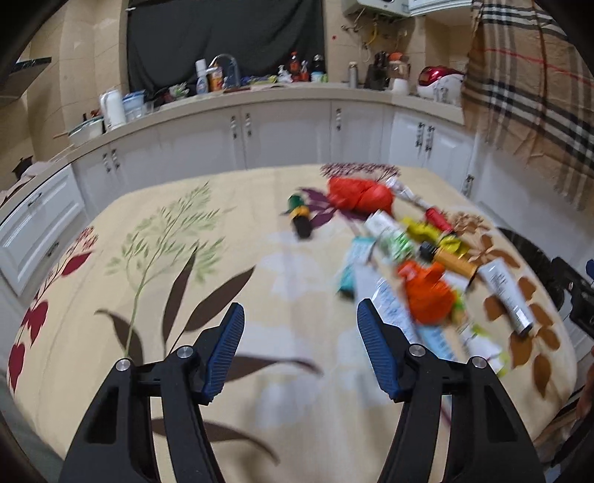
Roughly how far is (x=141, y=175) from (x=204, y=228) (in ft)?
3.541

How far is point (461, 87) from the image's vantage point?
411mm

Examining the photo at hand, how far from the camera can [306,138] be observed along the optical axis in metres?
1.049

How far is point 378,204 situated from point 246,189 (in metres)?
0.221

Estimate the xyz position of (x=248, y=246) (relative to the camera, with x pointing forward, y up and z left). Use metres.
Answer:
(0.254, 0.004, 0.059)

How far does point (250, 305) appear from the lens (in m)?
0.191

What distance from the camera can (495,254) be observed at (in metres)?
0.225

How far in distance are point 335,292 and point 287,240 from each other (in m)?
0.090

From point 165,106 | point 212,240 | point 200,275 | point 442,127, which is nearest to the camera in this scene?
point 200,275

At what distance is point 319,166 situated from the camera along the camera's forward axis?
0.441 metres

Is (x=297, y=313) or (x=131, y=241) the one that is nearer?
(x=297, y=313)

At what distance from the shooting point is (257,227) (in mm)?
283

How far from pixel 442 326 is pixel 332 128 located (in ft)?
3.614

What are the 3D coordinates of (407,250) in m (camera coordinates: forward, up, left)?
(0.206, -0.001, -0.104)

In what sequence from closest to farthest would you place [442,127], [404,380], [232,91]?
[404,380]
[442,127]
[232,91]

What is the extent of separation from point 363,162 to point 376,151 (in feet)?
0.331

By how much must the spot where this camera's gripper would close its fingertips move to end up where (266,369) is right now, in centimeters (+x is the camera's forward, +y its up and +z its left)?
(1.6, -5.1, 2.4)

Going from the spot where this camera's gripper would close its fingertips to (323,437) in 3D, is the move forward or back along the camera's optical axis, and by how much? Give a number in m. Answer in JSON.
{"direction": "back", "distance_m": 0.024}

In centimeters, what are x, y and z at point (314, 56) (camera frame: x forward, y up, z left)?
(119.1, 137.7, -9.9)

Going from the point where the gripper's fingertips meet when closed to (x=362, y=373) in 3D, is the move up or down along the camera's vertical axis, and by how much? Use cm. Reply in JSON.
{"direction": "down", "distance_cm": 5.5}

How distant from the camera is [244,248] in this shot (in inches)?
9.86

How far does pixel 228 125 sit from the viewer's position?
0.936 m

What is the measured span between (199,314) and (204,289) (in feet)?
0.098

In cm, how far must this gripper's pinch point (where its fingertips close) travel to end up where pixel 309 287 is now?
7.7

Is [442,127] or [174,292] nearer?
[174,292]

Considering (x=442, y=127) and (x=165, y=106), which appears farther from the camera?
(x=165, y=106)

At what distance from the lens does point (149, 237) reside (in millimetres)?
277
